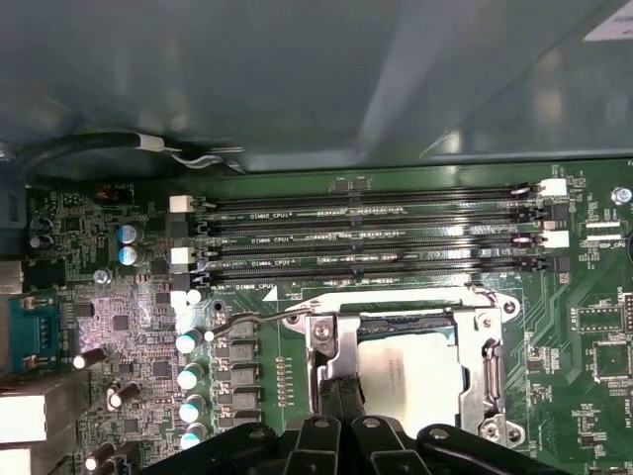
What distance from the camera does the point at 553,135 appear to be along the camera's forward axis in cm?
13.5

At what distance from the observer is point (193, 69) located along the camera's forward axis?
0.269 ft

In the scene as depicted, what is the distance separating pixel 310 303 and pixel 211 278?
4.4cm

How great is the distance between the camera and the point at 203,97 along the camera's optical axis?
3.79 inches

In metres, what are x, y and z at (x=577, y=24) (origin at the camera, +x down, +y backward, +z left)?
(-0.037, -0.065, -0.044)

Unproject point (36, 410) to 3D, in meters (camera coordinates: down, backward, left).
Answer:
(0.061, -0.142, 0.102)

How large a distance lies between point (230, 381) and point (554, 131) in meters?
0.154

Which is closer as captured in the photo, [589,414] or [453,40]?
[453,40]

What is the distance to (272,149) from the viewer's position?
5.89 inches

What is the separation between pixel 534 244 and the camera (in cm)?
16.1

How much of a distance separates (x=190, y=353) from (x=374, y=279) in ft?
0.284

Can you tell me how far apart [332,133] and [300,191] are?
0.046m

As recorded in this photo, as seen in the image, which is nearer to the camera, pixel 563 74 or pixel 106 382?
pixel 563 74

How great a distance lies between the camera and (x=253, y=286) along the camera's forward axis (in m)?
0.171

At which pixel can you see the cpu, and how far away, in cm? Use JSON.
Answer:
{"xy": [415, 382], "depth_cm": 16.4}

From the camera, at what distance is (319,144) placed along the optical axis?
0.466 ft

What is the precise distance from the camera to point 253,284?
0.171m

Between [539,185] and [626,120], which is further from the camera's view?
[539,185]
